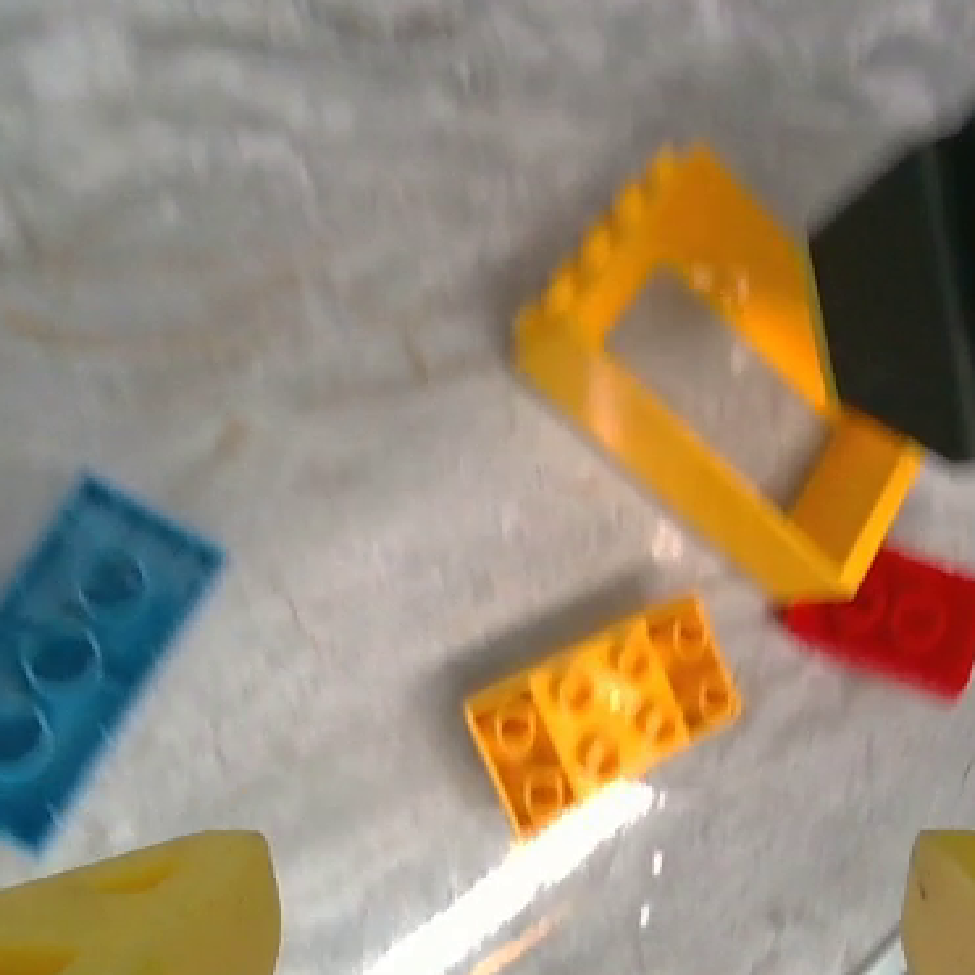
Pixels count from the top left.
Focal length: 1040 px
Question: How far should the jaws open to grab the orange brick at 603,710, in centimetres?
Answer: Approx. 3 centimetres.

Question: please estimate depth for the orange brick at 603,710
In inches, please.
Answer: Approx. 9 inches.

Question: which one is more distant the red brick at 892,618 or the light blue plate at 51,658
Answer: The red brick.

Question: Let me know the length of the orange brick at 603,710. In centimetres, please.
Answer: Approx. 6 centimetres.

